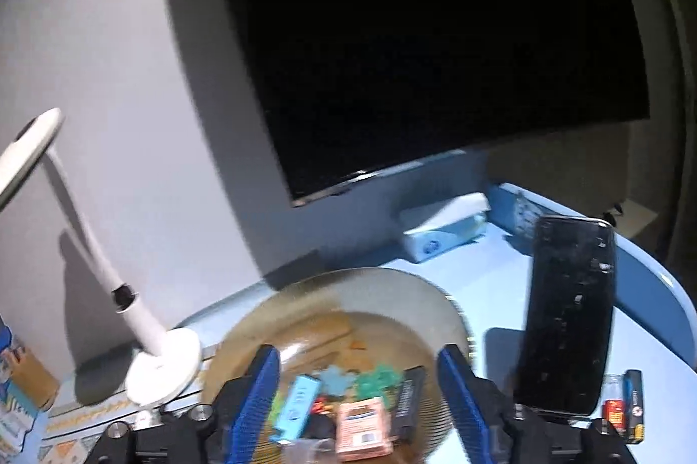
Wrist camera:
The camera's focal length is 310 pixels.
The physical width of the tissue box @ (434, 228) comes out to 0.075 m.
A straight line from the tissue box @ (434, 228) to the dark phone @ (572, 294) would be 0.268 m long.
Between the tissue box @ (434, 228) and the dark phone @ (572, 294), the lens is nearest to the dark phone.
